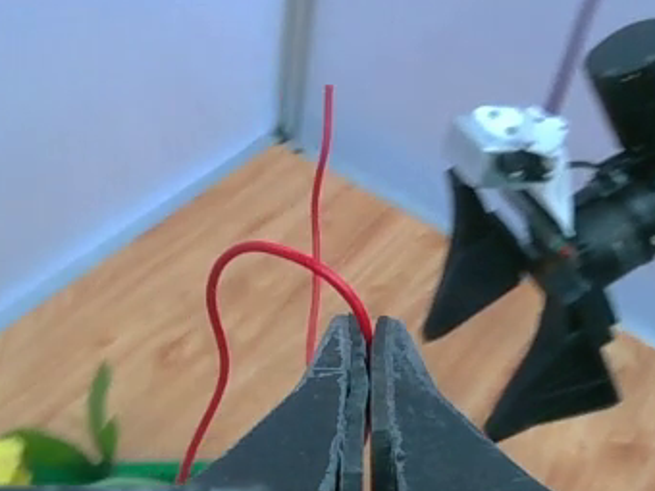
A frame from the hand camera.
> For this image, determine the depth of pixel (x=628, y=68).
42.2 centimetres
> So how far away from us is pixel (x=351, y=139) in this picture?
117.0 centimetres
> Check which of pixel (x=99, y=378) and pixel (x=322, y=56) is farther from the camera.
pixel (x=322, y=56)
> Can you estimate how far pixel (x=303, y=153) is from pixel (x=351, y=139)?
8.3 centimetres
> Which is further off, pixel (x=303, y=153) or pixel (x=309, y=478)?
pixel (x=303, y=153)
> Pixel (x=234, y=228) is how far from pixel (x=309, y=478)?
96.5 centimetres
> If I drew a straight line from pixel (x=628, y=68) to pixel (x=322, y=56), how long would it be?
73.7 centimetres
